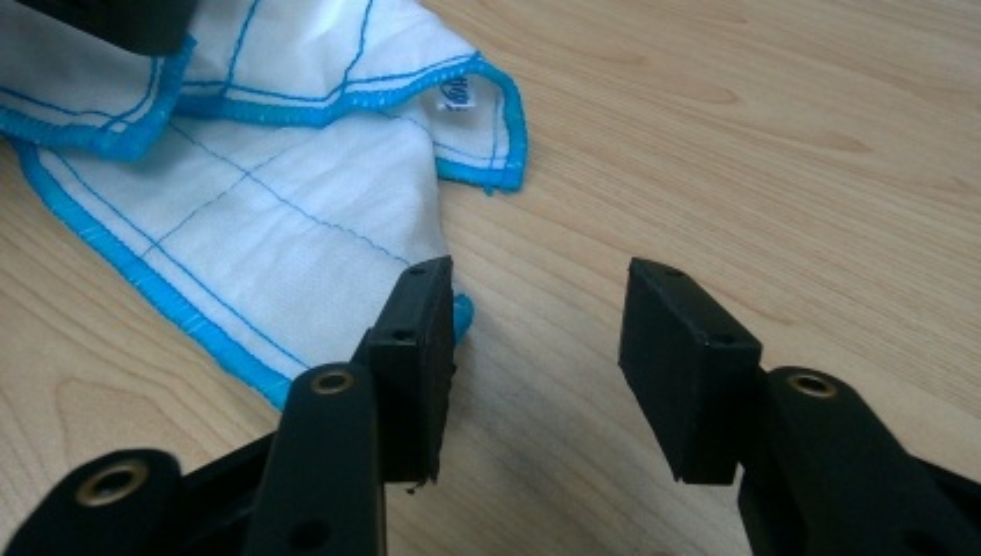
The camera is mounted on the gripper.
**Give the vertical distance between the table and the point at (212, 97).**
15 millimetres

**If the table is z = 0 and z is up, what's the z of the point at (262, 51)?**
22 millimetres

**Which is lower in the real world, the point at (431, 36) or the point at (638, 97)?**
the point at (638, 97)

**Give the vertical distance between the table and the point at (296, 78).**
16 millimetres

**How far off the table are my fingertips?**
26 millimetres

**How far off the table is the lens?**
122 millimetres

